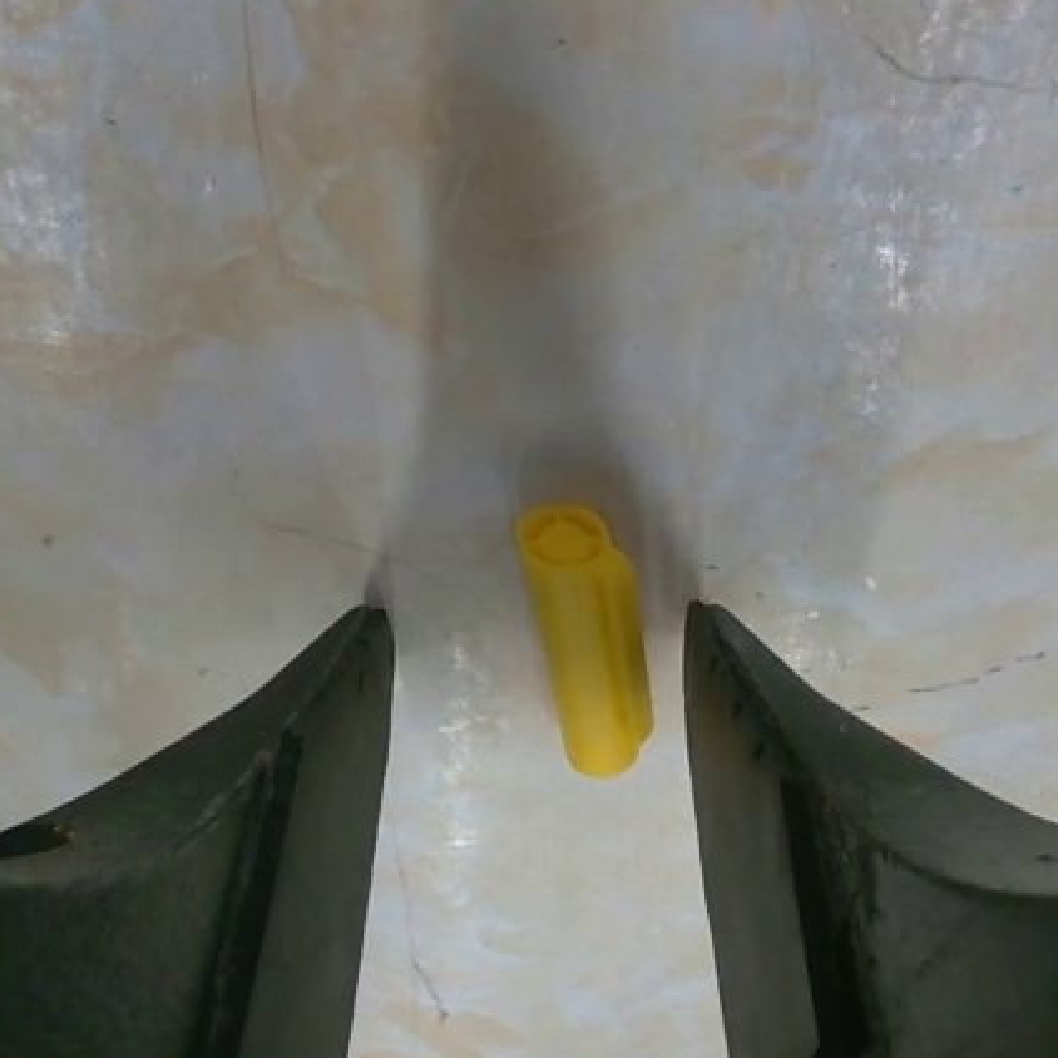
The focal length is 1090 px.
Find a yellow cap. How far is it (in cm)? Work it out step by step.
Location: (582, 577)
Endpoints: (545, 648), (640, 626)
Apparent size = √((640 − 545)² + (648 − 626)²) = 98 px
True size ≈ 1.3 cm
Depth = focal length × true size / apparent size = 1090 × 1.3 / 98 = 14.5 cm
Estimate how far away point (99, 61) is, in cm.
11.0
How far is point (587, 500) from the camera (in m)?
0.14
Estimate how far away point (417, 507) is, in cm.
14.2
